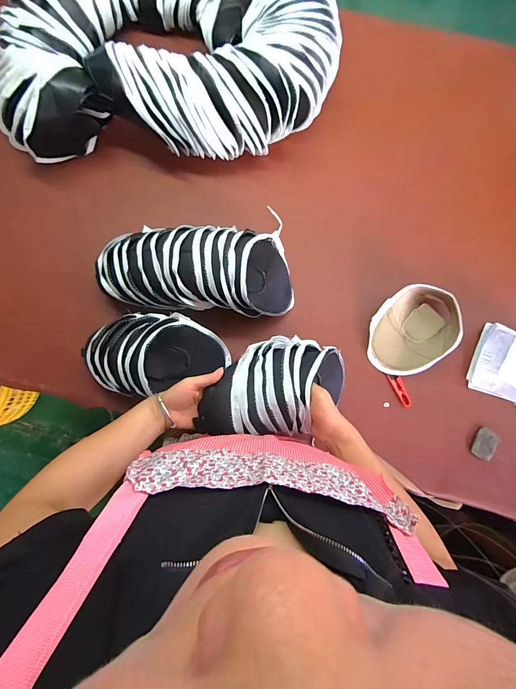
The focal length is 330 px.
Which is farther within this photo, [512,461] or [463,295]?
[463,295]

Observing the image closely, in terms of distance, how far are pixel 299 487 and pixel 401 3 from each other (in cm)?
254.5

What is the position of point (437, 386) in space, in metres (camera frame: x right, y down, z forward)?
(0.397, 0.092, 0.729)

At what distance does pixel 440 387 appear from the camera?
0.729m

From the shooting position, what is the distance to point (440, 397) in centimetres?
72.9

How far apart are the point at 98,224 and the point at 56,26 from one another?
0.418 meters

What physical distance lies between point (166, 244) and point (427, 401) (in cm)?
64.7

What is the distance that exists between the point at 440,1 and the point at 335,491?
2401mm

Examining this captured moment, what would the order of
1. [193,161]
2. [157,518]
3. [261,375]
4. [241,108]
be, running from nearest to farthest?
1. [157,518]
2. [261,375]
3. [241,108]
4. [193,161]

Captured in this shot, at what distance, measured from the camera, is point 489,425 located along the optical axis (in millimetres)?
723

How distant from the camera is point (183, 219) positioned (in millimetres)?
866

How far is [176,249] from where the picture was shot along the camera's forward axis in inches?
25.35

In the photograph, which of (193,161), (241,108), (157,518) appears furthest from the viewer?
(193,161)

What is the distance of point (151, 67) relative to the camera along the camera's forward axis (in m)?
0.672

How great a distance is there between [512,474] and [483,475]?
0.197 feet

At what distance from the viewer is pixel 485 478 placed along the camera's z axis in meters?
0.707

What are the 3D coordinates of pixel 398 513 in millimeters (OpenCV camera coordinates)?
(139, 166, 325)

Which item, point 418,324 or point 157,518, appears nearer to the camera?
point 157,518

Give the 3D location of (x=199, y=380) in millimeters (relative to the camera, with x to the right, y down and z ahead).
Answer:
(-98, 61, 555)

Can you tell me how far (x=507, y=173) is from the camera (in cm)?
86.5

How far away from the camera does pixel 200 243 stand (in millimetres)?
637

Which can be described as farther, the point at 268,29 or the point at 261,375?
the point at 268,29

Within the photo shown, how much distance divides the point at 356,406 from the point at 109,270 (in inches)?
24.38
